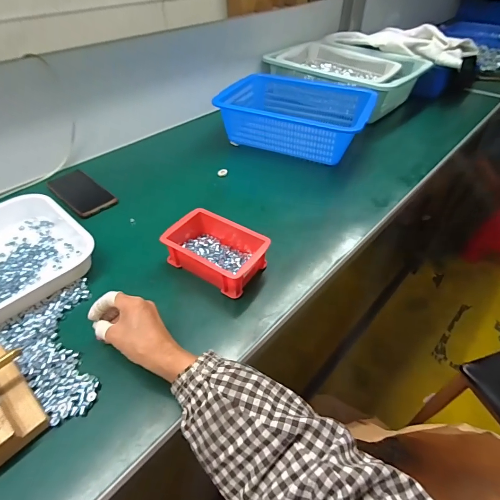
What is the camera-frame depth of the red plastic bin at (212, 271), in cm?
51.6
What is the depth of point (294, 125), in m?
0.771
